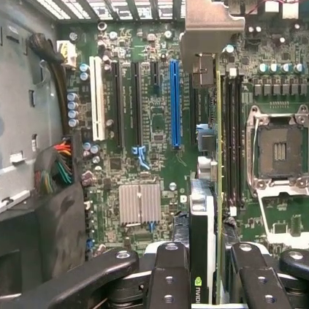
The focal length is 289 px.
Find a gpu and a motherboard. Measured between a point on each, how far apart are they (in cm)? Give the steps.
Gpu: at (202, 229), depth: about 12.6 cm
Motherboard: at (154, 156), depth: about 31.4 cm
Gap across the image: about 4.8 cm
Depth gap = 31.4 - 12.6 = 18.8 cm
Total distance = sqrt(gap across the image^2 + depth gap^2) = sqrt(4.8^2 + 18.8^2) = 19.4 cm
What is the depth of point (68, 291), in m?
0.077
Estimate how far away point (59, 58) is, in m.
0.255
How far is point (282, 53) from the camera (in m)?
0.315
